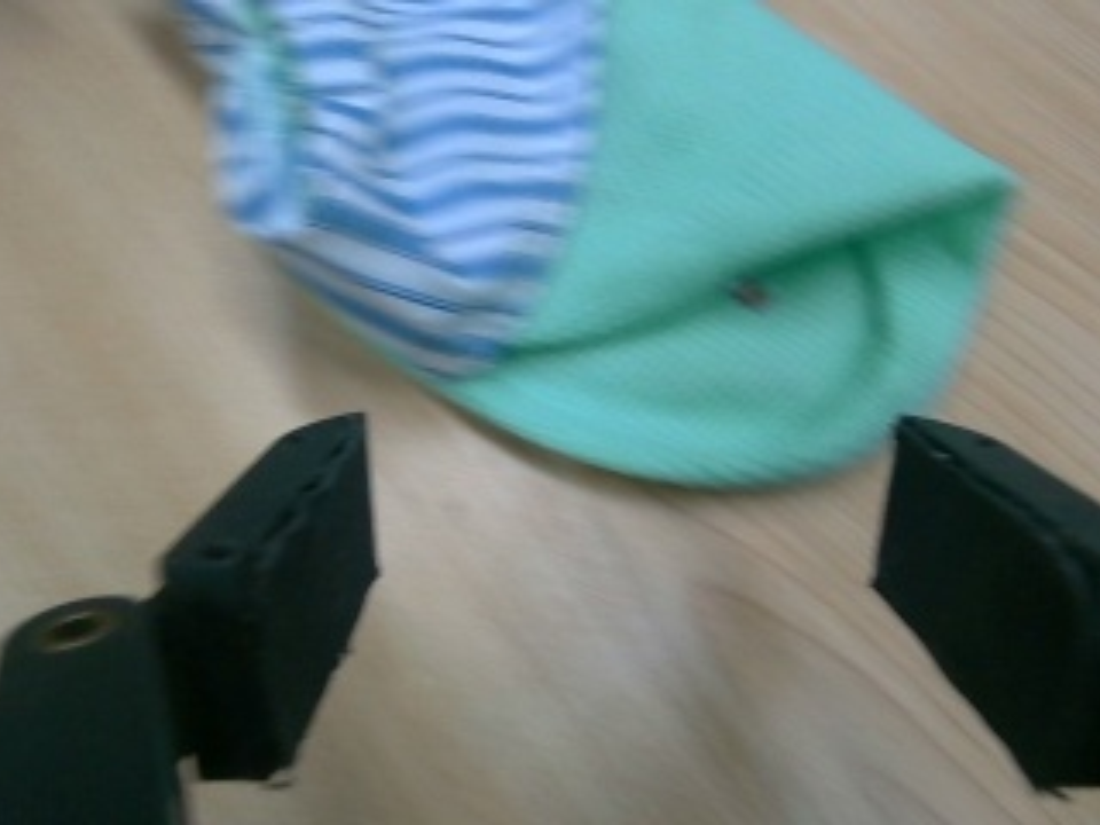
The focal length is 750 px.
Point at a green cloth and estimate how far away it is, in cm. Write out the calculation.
Location: (775, 180)
Endpoints: (585, 193), (945, 379)
Size in pixels = sqrt((945 - 585)**2 + (379 - 193)**2) = 405 px
Real size ~ 8.3 cm
Depth = focal length * real size / size in pixels = 750 * 8.3 / 405 = 15.4 cm
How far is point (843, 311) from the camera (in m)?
0.154
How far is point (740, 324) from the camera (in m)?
0.150
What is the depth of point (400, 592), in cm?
12.8
